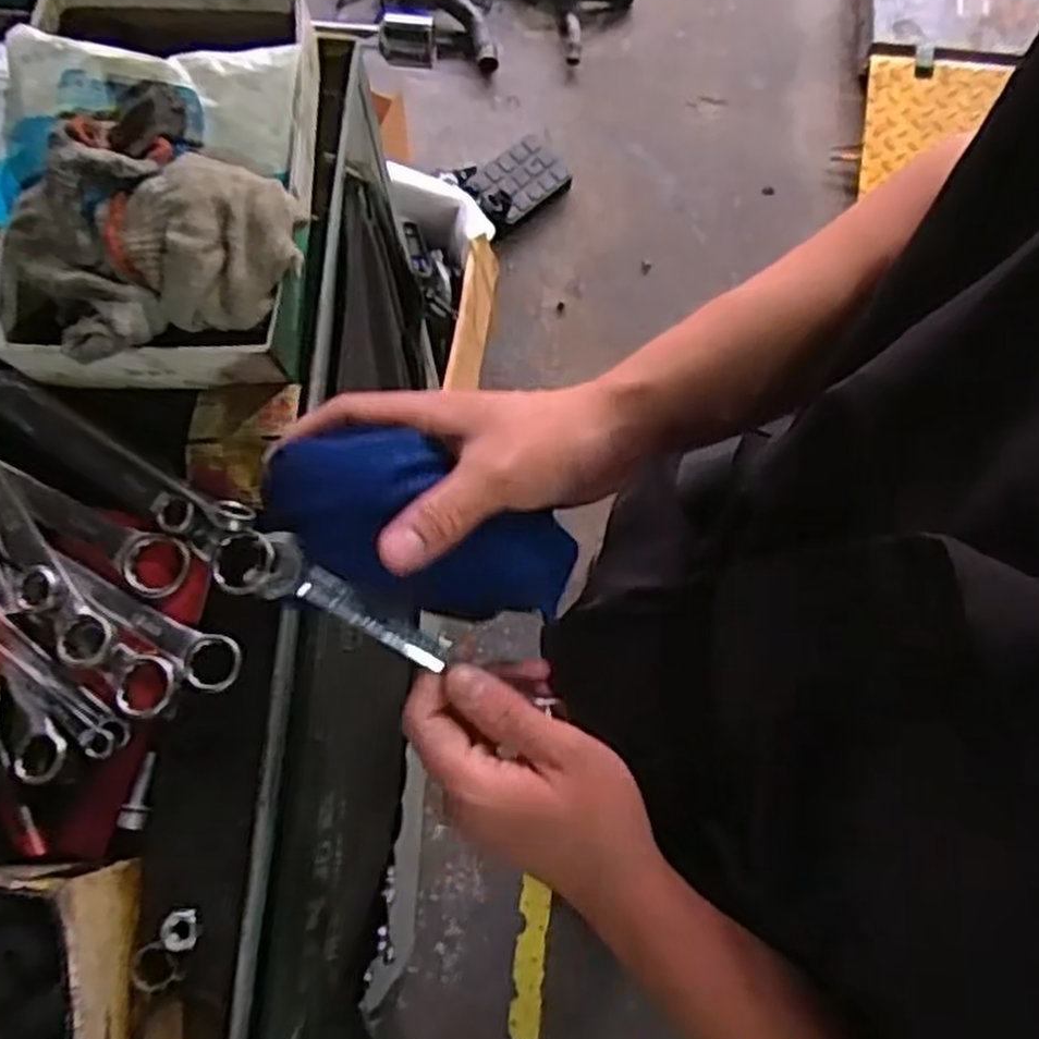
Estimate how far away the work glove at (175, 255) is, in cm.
42.4
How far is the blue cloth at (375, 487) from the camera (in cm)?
37.8
